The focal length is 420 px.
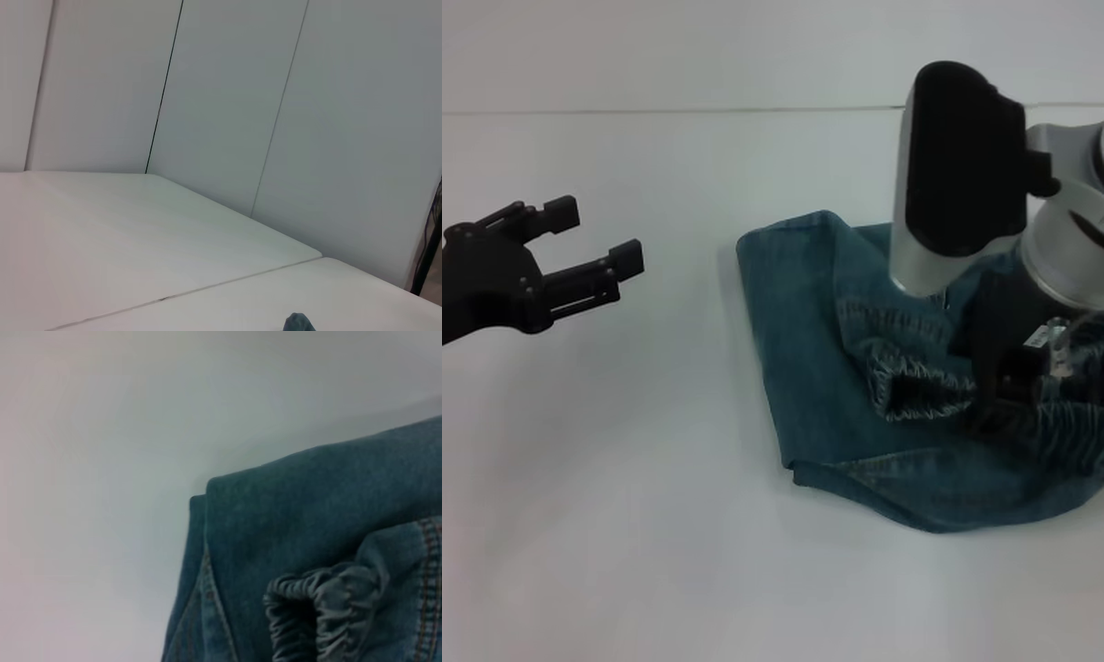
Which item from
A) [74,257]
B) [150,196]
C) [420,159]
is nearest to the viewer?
[74,257]

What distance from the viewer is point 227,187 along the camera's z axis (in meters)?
1.133

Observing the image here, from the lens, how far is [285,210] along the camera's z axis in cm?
103.7

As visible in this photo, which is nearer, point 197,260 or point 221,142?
point 197,260

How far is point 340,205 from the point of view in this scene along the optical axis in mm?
960

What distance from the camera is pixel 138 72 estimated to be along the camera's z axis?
1.140 metres

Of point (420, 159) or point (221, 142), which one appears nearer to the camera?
point (420, 159)

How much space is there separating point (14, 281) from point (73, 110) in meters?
0.595

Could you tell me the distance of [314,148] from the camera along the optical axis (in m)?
0.996

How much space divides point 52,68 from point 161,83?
340 millimetres

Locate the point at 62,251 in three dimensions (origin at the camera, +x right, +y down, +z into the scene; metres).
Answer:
(-0.224, 0.122, 0.617)

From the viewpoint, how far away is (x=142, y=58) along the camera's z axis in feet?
3.729

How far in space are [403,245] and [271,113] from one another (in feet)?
1.401

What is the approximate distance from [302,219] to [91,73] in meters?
0.621

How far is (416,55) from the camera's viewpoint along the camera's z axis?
872mm

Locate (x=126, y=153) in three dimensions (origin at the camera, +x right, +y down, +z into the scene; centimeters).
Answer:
(-25.6, -4.1, 119.4)

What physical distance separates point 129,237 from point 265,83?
551mm

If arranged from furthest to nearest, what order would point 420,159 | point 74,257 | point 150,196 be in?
point 150,196 > point 420,159 > point 74,257

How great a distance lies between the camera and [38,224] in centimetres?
69.6

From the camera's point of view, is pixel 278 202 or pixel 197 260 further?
pixel 278 202

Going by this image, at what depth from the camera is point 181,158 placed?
1.218 m

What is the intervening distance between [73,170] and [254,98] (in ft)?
1.637

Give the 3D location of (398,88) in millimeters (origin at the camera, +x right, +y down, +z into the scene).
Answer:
(382, -167, 892)
